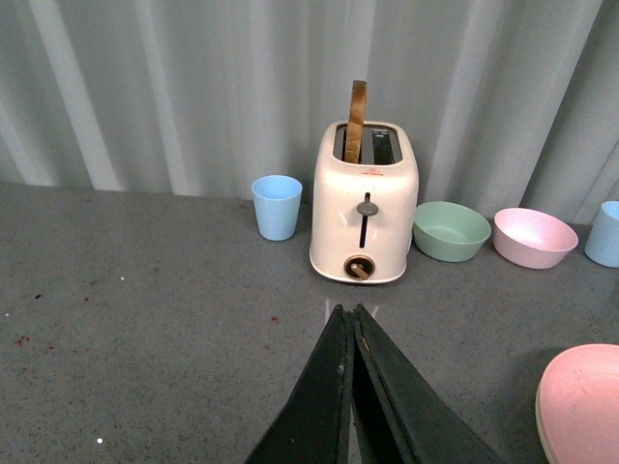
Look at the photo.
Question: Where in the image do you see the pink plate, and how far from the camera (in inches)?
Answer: [585, 400], 15.2 inches

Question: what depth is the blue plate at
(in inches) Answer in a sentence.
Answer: I can't see the blue plate here.

